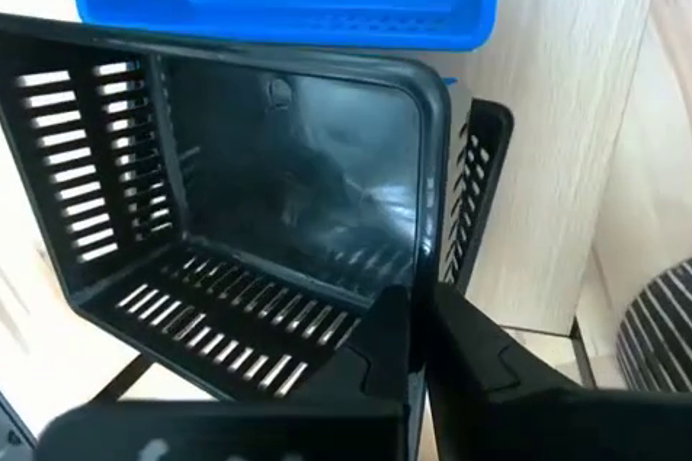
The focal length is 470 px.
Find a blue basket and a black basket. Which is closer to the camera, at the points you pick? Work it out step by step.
Blue basket: pixel (346, 3), depth ≈ 20.4 cm
Black basket: pixel (236, 173), depth ≈ 18.0 cm
Comparison: 18.0 < 20.4
Answer: black basket
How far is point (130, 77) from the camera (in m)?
0.175
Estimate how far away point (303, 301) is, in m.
0.180
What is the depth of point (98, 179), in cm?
17.5
